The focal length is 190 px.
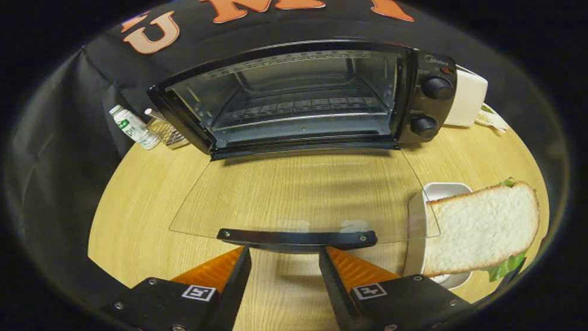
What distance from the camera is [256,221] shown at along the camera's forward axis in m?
0.24

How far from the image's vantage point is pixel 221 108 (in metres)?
0.31

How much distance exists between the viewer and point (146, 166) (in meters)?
0.42

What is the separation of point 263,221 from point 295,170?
9.8 cm

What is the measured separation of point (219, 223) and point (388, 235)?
8.96 inches

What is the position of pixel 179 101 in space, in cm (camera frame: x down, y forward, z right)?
(-10.4, 21.5, -15.1)

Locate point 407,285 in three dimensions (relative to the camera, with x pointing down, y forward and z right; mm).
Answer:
(64, 63, 56)

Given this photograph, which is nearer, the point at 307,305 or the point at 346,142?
the point at 307,305

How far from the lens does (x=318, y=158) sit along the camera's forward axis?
293mm

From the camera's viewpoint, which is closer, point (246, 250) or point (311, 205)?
point (246, 250)

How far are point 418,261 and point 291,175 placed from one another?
0.21 metres

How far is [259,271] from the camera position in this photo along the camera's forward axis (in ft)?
0.66

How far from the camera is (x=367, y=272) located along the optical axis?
0.09 m

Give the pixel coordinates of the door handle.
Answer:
(296, 238)

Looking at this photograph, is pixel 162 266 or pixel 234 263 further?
pixel 162 266

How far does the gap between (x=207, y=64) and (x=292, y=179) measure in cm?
20.9

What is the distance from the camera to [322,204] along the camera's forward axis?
241 mm

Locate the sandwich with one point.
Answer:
(484,229)

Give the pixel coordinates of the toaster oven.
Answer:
[309,96]

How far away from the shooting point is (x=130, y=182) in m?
0.40
